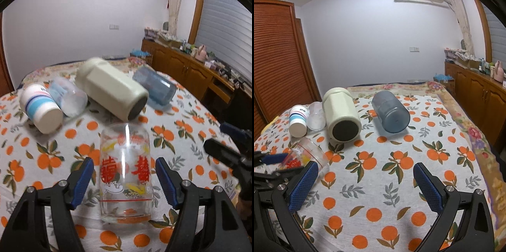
Under 7 cm from the camera, the cup @ (305, 157)?
(A) Yes
(B) No
Answer: (B)
How far is point (380, 116) from me, looking through this camera?
(A) 26.1 cm
(B) 13.1 cm
Answer: (A)
Which sits in front relative to the camera, point (466, 141) or point (406, 59)?
(A) point (466, 141)
(B) point (406, 59)
Answer: (A)
Estimate the true distance between the cup @ (305, 157) and point (380, 116).
(A) 9.4 cm
(B) 17.2 cm
Answer: (B)
distance camera point (279, 83)
(A) 25.2 cm
(B) 70.8 cm
(C) 15.0 cm
(D) 42.2 cm
Answer: (B)
Please give distance of point (279, 83) from point (466, 141).
(A) 803.7 cm
(B) 429.9 cm
(C) 123.1 cm
(D) 230.0 cm
Answer: (C)
How far are point (406, 59) and point (375, 151) from each other?
(A) 206.9 cm
(B) 98.7 cm
(C) 142.9 cm
(D) 68.2 cm
Answer: (A)
